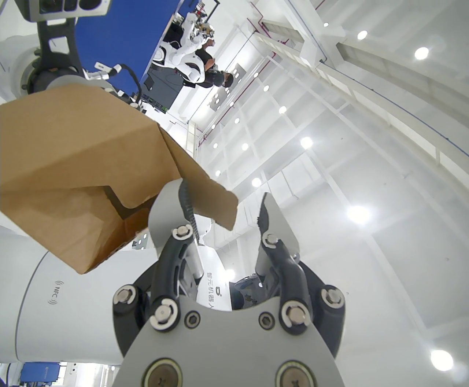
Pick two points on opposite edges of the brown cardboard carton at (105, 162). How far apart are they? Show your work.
True span ≈ 11.7 cm
Edges: (83, 85), (129, 241)
Span in the image = √((129 − 83)² + (241 − 85)²) = 163 px
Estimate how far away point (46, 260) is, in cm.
29.1
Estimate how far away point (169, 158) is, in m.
0.108
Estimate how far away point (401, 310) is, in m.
2.307
